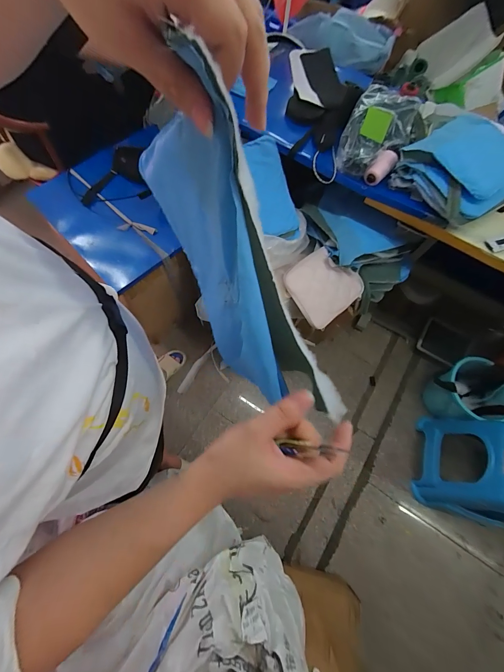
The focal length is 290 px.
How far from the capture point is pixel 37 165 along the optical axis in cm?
113.9

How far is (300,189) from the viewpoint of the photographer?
1.097 meters

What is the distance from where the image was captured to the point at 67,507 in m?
0.430

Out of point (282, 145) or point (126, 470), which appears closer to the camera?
point (126, 470)

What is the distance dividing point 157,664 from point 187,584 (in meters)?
0.125

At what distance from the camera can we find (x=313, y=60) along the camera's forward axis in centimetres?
109.4

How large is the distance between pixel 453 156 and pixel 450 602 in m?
1.491

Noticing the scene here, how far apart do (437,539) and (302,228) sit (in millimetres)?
1279

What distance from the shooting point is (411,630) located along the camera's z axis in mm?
1084

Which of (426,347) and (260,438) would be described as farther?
(426,347)

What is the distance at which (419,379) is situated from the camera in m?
1.430

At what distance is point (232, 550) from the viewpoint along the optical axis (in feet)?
2.344

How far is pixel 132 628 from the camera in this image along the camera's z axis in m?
0.599

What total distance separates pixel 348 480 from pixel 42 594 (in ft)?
3.851

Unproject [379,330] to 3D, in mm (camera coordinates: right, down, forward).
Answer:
(638, -32, 1503)

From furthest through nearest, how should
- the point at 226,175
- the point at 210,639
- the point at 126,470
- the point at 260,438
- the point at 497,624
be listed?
the point at 497,624 → the point at 210,639 → the point at 126,470 → the point at 260,438 → the point at 226,175

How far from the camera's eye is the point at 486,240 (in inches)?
34.63

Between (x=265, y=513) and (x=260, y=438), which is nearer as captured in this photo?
(x=260, y=438)

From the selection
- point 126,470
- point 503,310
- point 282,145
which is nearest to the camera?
point 126,470

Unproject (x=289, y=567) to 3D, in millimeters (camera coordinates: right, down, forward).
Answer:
(123, 765, 1001)

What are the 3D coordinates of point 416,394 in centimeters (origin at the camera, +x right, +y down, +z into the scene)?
(77.1, 27.0, 141.4)

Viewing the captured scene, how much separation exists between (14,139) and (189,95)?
138.0 cm

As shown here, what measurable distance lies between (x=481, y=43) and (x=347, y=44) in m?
0.535
